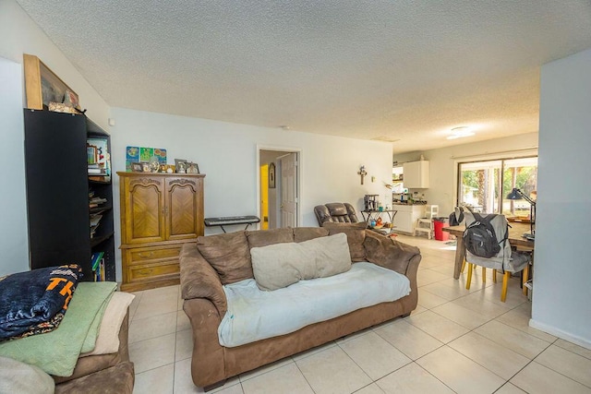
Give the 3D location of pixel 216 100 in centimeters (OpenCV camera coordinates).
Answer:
(-98, -120, 289)

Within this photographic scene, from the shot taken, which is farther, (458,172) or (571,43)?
(458,172)

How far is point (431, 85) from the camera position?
8.24 feet

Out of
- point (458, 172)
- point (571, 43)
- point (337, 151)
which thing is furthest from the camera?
point (458, 172)

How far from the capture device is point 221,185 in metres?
3.79

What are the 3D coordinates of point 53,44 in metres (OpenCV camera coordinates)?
(-1.83, -1.15, 1.76)

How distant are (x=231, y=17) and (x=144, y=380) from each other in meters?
2.51

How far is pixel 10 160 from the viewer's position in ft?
4.67

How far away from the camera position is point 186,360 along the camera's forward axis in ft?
5.86

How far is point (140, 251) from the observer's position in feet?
9.57

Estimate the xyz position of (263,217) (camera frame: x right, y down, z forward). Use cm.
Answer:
(-94, 60, 687)

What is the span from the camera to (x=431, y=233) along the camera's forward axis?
19.6ft

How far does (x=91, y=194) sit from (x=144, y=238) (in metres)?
0.81

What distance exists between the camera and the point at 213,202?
3.74m

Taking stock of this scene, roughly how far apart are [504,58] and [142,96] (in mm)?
3712

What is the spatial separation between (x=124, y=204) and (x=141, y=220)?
0.27m

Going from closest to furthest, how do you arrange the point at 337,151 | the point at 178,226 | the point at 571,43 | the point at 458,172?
the point at 571,43, the point at 178,226, the point at 337,151, the point at 458,172

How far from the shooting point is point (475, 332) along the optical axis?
209 centimetres

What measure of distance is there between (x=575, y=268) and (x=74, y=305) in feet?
11.6

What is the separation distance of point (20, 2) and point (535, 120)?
5912 millimetres

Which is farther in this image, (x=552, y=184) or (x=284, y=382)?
(x=552, y=184)

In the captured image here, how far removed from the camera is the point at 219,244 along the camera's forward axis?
7.09ft

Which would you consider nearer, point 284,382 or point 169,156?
point 284,382
